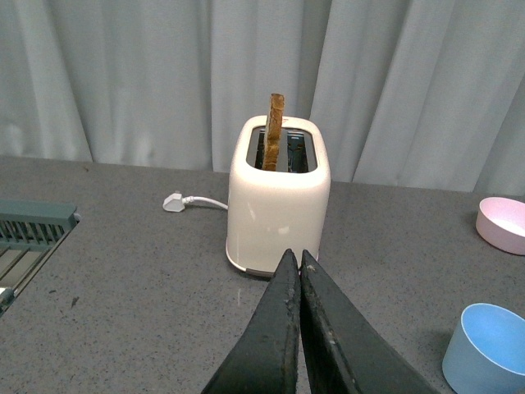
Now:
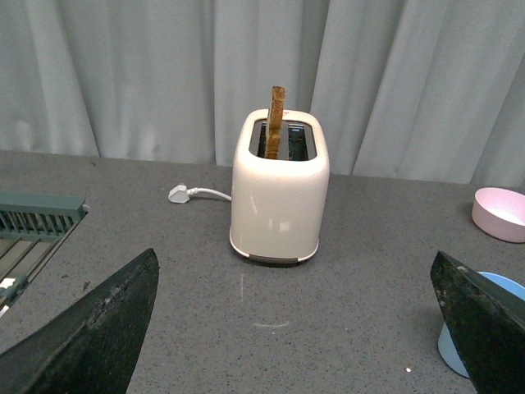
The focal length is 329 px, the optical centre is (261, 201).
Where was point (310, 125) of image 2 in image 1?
[310, 133]
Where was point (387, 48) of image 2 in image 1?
[390, 52]
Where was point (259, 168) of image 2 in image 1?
[257, 180]
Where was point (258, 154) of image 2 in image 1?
[256, 164]
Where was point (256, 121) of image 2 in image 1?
[254, 128]
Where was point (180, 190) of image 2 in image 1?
[175, 199]
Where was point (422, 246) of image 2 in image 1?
[425, 259]
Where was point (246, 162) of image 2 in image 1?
[243, 173]
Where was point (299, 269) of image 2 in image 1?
hidden
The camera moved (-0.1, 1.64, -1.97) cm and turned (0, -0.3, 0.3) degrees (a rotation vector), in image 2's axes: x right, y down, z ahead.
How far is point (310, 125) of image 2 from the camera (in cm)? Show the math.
Match in image 1: (310, 133)
Lens distortion: small
Without the rotation = (310, 133) rotated by (0, 0.3, -0.3) degrees = (311, 133)
Shift in y = 133 - 125 = 8 px, too small to triangulate
Estimated depth: about 51.2 cm
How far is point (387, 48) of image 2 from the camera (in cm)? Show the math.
Match in image 1: (390, 52)
Lens distortion: small
Without the rotation = (390, 52) rotated by (0, 0.3, -0.3) degrees = (391, 51)
Shift in x = 391 - 387 = 4 px, too small to triangulate
Estimated depth: about 58.5 cm
